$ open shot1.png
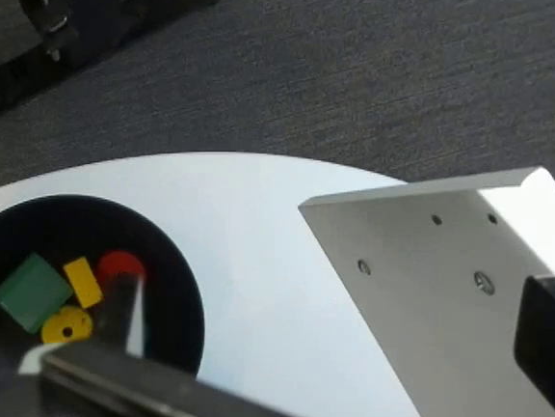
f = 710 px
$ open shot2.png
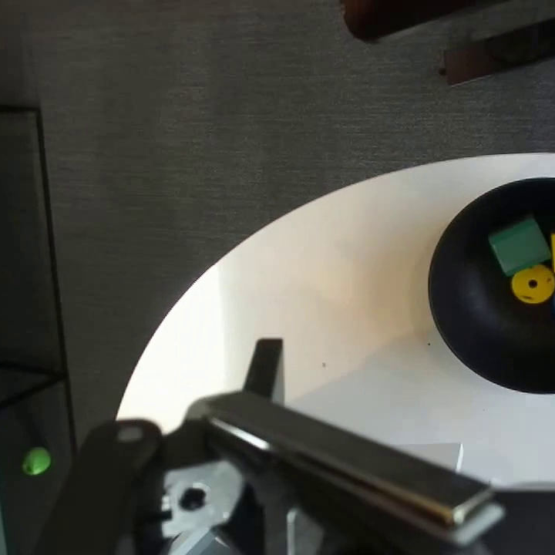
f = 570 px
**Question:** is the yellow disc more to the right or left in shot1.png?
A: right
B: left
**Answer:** B: left

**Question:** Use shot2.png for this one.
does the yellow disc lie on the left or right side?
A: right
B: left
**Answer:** A: right

